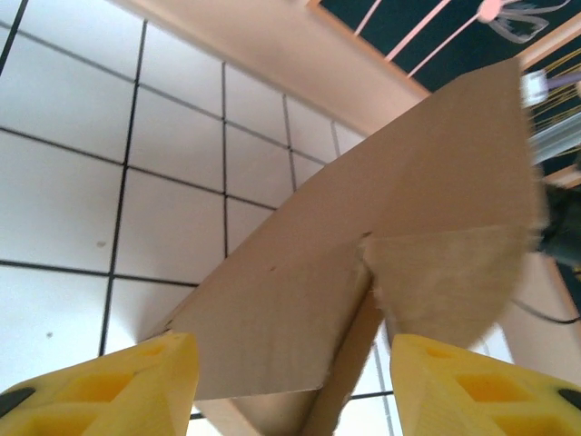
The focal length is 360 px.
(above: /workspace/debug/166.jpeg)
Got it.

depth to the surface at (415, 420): 7.8 cm.
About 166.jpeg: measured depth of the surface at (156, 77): 37.6 cm.
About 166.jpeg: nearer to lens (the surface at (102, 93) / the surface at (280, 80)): The surface at (102, 93).
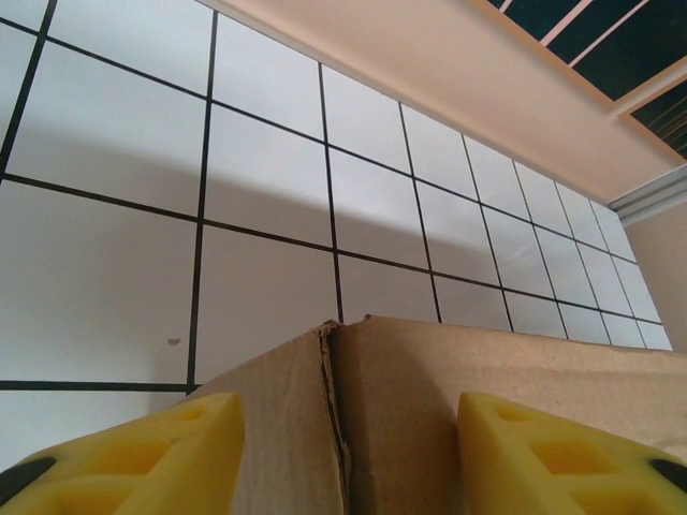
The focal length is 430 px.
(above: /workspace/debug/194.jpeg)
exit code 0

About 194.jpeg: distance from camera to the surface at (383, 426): 8.6 cm.
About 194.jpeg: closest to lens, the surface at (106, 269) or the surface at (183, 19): The surface at (106, 269).
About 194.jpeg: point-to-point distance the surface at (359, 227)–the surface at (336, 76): 16.4 cm.
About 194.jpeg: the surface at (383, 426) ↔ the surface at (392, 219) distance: 29.1 cm.
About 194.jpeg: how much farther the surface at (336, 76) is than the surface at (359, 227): 6.5 cm.
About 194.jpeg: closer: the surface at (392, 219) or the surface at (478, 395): The surface at (478, 395).
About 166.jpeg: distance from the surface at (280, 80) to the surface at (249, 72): 6.1 cm.
